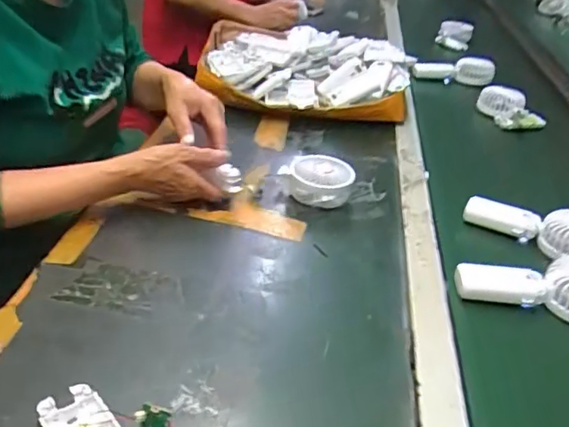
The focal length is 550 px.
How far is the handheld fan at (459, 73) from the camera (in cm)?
122.8
